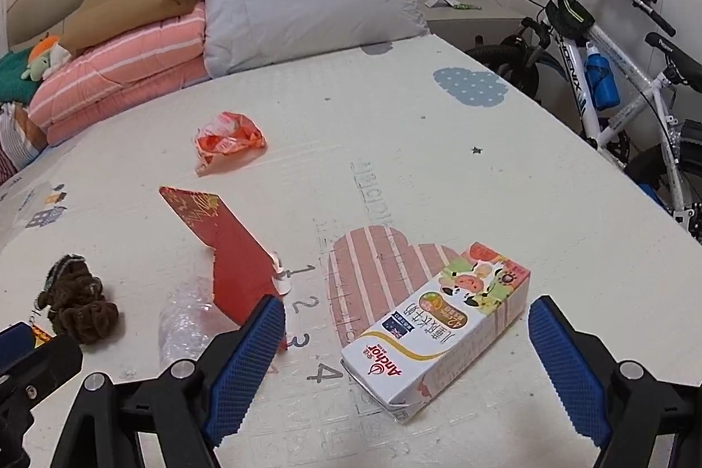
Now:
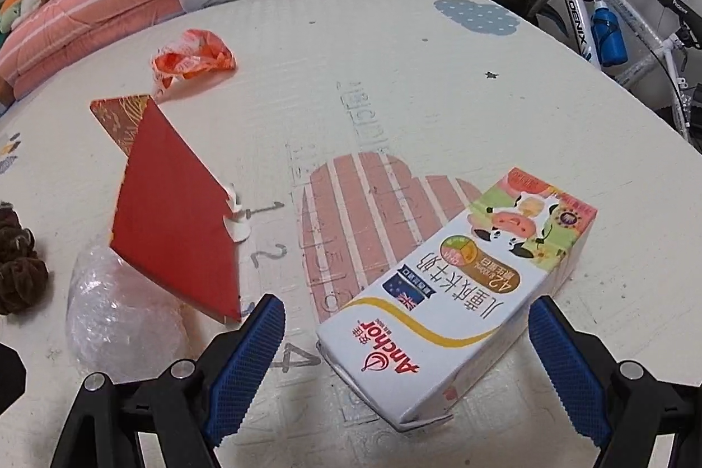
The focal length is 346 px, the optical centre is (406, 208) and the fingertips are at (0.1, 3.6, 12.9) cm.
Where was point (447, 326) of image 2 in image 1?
[420, 348]
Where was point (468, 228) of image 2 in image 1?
[438, 287]
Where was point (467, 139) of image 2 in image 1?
[452, 212]
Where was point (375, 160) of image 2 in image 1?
[381, 232]
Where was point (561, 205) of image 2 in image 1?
[504, 269]
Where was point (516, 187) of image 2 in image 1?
[474, 256]
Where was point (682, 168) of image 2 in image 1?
[638, 221]
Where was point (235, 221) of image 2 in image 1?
[279, 280]
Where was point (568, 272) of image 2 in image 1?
[512, 315]
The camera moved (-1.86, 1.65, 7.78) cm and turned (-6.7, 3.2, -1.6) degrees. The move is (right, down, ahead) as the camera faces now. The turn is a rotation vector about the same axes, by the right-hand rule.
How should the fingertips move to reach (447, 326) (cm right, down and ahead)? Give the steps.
Same point in image 1: (420, 348)
Lens distortion: small
Corrected for the turn = (420, 348) rotated by (6.7, -3.2, 1.6) degrees = (397, 303)
Disparity in x = 397 - 447 = -50 px
Pixels from centre = 397 - 406 = -9 px
Depth = (focal length * move right - pixels from centre * move ahead) / disparity = (346 * (-1.86) - (-9) * 7.78) / (-50) = (-643.56 - (-70.02)) / (-50) = -573.54 / (-50) = 11.5 cm
Right of the camera ≈ 1.4 cm
Down from the camera ≈ 4.1 cm
Offset = (right, down, depth) - fingertips = (1.4, 4.1, 11.5) - (0.1, 3.6, 12.9) = (1.3, 0.5, -1.4) cm
Between the fingers? yes
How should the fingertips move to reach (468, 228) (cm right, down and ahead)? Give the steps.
Same point in image 1: (438, 287)
Lens distortion: small
Corrected for the turn = (438, 287) rotated by (6.7, -3.2, 1.6) degrees = (417, 246)
Disparity in x = 417 - 468 = -51 px
Pixels from centre = 417 - 406 = 11 px
Depth = (focal length * move right - pixels from centre * move ahead) / disparity = (346 * (-1.86) - 11 * 7.78) / (-51) = (-643.56 - 85.58) / (-51) = -729.14 / (-51) = 14.3 cm
Right of the camera = (x - centre x) * depth / focal length = (468 - 406) * 14.3 / 346 = 2.6 cm
Down from the camera = (y - centre y) * depth / focal length = (228 - 208) * 14.3 / 346 = 0.8 cm
Offset = (right, down, depth) - fingertips = (2.6, 0.8, 14.3) - (0.1, 3.6, 12.9) = (2.5, -2.8, 1.4) cm
Between the fingers? no
